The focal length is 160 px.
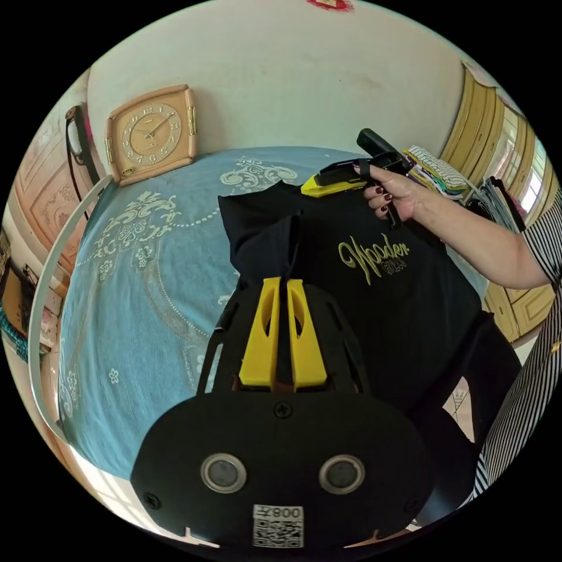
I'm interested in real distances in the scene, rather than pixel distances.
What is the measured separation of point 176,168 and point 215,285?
599 millimetres

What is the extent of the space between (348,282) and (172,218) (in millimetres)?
408

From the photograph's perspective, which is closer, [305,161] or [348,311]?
[348,311]

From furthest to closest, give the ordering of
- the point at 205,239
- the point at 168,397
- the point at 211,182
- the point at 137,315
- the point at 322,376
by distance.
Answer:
the point at 211,182 > the point at 205,239 > the point at 137,315 > the point at 168,397 > the point at 322,376

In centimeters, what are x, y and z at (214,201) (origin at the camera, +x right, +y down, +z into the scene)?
(-17.0, -20.8, 35.8)

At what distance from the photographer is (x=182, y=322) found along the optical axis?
8.14 inches

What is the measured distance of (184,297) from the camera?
0.745 feet

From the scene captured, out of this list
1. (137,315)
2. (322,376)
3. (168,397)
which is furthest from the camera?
(137,315)

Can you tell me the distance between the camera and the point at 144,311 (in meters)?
0.205

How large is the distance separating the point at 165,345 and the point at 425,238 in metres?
0.643

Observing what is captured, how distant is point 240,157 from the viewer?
20.40 inches

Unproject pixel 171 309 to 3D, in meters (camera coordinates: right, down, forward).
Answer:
(-0.170, 0.036, 0.214)

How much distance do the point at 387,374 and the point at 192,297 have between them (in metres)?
0.313

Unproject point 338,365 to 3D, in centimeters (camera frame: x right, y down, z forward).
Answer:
(2.5, 3.5, 6.6)

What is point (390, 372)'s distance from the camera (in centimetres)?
19.3

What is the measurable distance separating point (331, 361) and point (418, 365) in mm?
263

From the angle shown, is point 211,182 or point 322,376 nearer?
point 322,376

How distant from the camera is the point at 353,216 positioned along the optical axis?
14.37 inches

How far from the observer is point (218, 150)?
1.829 feet

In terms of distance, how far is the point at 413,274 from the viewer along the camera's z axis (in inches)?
11.63

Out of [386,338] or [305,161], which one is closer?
[386,338]

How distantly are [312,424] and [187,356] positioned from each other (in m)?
0.201

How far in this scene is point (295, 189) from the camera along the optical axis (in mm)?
395
